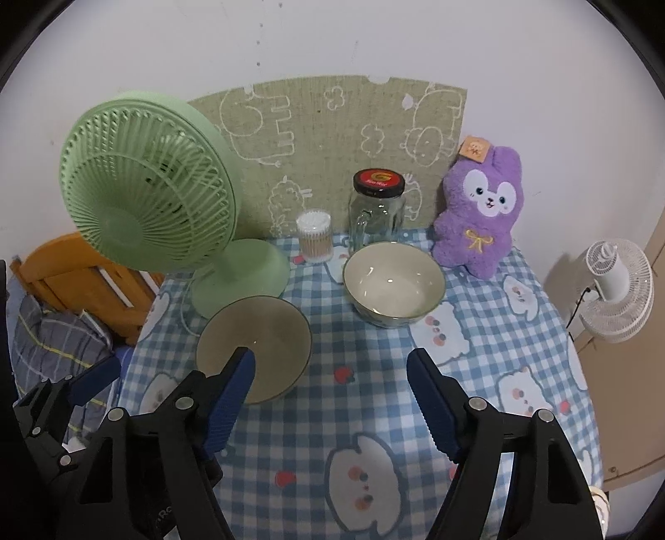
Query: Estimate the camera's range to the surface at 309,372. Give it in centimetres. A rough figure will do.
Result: approximately 30 centimetres
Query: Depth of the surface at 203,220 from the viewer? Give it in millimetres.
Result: approximately 196 millimetres
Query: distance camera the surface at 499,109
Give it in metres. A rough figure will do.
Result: approximately 0.27 metres
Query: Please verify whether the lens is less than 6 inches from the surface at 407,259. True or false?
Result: false
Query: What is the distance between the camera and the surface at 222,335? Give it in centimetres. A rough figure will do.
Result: approximately 27 centimetres
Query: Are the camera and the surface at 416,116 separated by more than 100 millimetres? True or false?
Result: true
